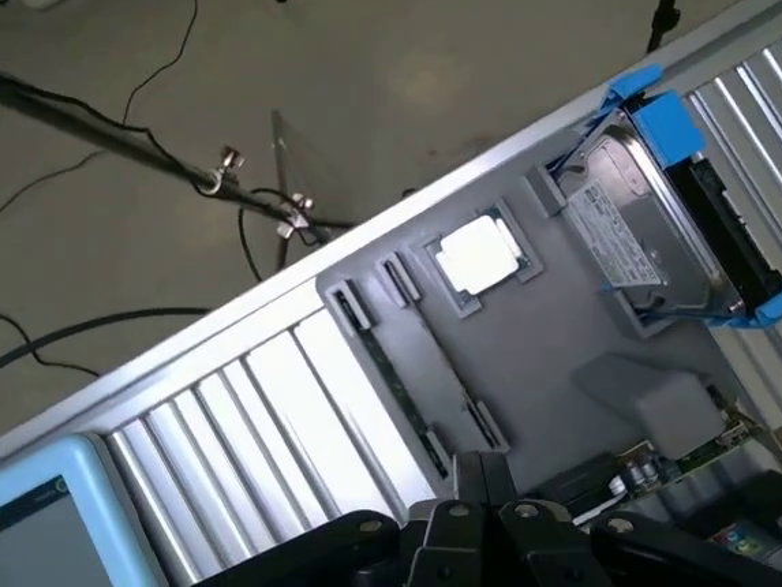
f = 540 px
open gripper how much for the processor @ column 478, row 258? 4.5 centimeters.
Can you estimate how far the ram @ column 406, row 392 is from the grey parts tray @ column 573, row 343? 11.5 centimeters.
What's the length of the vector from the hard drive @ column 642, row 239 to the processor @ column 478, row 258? 11.6 centimeters.
